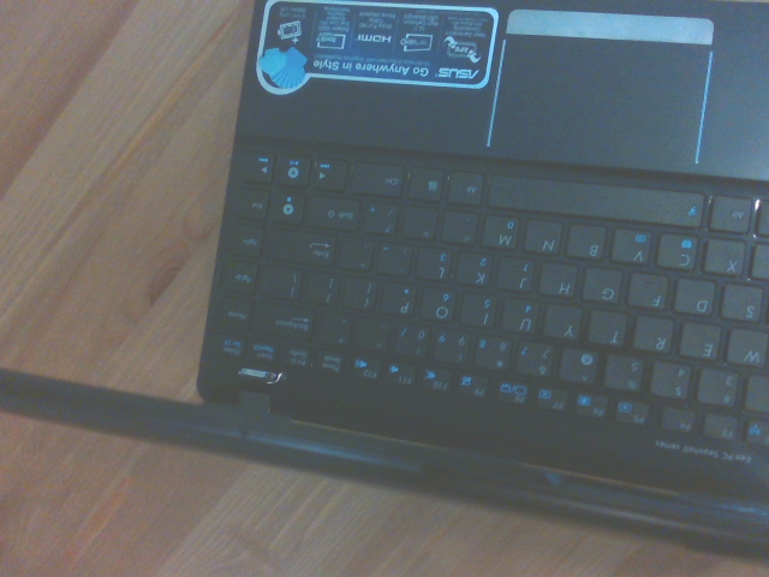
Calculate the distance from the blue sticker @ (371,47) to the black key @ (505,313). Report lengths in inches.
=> approx. 5.5 in
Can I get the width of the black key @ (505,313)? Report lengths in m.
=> approx. 0.014 m
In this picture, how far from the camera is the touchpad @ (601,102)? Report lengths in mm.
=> approx. 322 mm
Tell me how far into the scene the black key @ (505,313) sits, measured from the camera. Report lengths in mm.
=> approx. 325 mm
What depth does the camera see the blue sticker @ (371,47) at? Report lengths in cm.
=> approx. 34.4 cm
